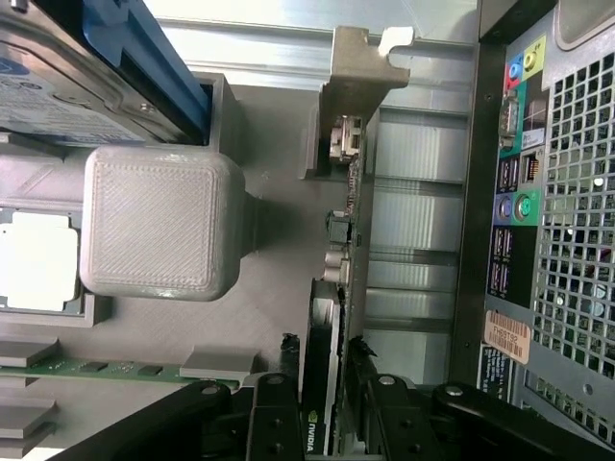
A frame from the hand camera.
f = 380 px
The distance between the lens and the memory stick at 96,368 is 8 inches.
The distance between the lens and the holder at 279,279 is 8 inches.
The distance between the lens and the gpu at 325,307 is 6 inches.
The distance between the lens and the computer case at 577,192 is 6 inches.
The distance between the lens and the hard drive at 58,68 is 4 inches.
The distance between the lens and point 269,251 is 8 inches.
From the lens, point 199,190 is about 3 inches away.
